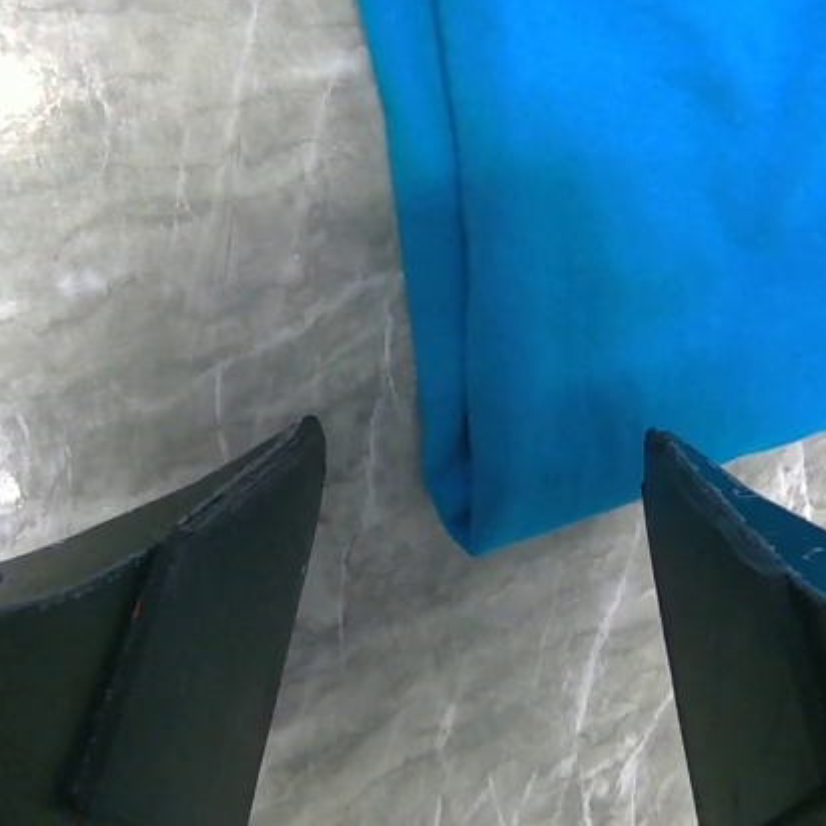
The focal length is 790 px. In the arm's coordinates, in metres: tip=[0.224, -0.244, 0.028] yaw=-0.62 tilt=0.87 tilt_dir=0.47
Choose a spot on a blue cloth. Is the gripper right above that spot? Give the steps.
Blue cloth: pixel (728, 115)
Spot straight below the gripper: (456, 431)
Offset right in the image ~ 0.061 m
Offset up in the image ~ 0.066 m
Image right, in the arm's axes = (cos(yaw), sin(yaw)) = (cos(-0.62), sin(-0.62)) = (0.814, -0.581)
Image up, in the arm's axes = (-sin(yaw), cos(yaw)) = (0.581, 0.814)
Move = offset right * image right + offset up * image up = 0.061 * (0.814, -0.581) + 0.066 * (0.581, 0.814) = (0.088, 0.018) m
Goal = tip + move = (0.224, -0.244) + (0.088, 0.018) = (0.312, -0.226) m
Length of the move = sqrt(0.088**2 + 0.018**2) = 0.090 m
Lined up (within 0.02 m)? 0.090 >= 0.02, so no
